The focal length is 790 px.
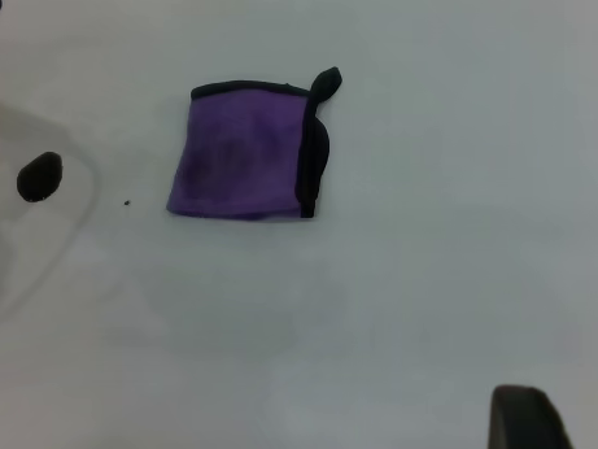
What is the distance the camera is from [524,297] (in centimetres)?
52.0

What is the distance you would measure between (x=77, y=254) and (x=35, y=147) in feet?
0.358

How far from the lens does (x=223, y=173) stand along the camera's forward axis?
1.968ft

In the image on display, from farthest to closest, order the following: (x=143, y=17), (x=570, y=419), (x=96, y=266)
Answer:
1. (x=143, y=17)
2. (x=96, y=266)
3. (x=570, y=419)

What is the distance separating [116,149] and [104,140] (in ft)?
0.046

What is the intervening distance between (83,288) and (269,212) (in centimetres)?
14.1

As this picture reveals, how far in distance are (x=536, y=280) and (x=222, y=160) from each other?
0.248m

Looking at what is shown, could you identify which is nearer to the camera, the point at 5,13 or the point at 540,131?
the point at 540,131

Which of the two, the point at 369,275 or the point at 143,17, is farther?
the point at 143,17

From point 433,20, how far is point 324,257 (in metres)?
0.232

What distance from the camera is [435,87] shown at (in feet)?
2.013

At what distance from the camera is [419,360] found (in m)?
0.505

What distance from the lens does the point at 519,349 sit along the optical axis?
50.2cm

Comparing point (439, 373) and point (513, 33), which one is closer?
point (439, 373)

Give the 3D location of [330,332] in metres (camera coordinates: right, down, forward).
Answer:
(0.021, 0.072, 0.521)

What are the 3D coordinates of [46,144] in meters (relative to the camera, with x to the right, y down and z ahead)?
(-0.197, -0.062, 0.627)

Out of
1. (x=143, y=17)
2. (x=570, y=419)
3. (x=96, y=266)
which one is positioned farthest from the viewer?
(x=143, y=17)

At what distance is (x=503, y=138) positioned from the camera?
58.3 cm

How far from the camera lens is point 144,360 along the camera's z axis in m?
0.524

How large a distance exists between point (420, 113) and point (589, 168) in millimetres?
130

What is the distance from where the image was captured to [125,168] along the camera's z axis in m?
0.607

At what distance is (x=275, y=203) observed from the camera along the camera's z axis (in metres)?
0.578

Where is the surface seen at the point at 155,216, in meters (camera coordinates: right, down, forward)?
(-0.106, -0.006, 0.583)
